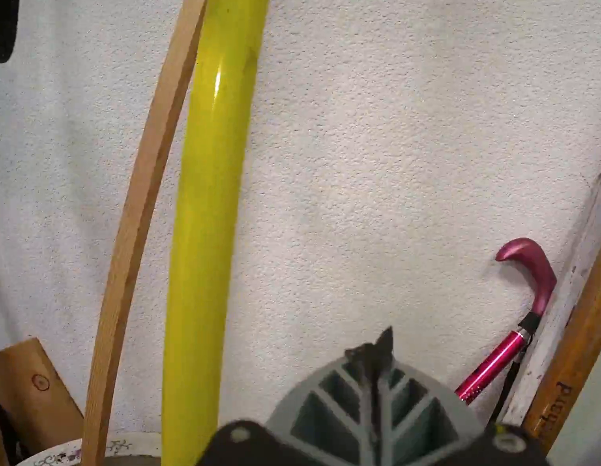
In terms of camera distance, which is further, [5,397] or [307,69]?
[5,397]

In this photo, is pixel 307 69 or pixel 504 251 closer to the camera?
pixel 504 251

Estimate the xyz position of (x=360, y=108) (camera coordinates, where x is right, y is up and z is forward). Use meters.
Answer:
(0.053, 0.118, 0.359)

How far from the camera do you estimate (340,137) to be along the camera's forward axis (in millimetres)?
369

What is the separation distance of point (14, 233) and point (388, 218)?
1.586 ft

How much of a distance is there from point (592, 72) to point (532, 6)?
82 mm

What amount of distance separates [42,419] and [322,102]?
601mm

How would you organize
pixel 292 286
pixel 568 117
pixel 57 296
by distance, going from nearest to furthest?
1. pixel 568 117
2. pixel 292 286
3. pixel 57 296

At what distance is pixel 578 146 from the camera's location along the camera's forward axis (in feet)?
1.017

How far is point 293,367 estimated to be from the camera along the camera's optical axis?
17.42 inches

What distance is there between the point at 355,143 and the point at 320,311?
0.182 meters

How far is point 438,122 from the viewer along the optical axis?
0.343m

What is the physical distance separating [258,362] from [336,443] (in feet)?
1.271

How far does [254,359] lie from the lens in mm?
455

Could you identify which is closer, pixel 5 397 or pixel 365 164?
pixel 365 164

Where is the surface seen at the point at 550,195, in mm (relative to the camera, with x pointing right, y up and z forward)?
(234, 39, 326)

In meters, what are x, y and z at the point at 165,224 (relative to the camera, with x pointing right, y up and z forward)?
(-0.150, 0.011, 0.444)

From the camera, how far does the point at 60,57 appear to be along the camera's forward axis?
42.6 cm

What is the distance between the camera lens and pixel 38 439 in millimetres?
557

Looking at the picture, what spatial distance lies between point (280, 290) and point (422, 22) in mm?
300

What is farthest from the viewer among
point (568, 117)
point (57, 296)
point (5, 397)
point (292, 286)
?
point (5, 397)

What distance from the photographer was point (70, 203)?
467 mm

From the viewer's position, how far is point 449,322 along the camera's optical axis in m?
0.380
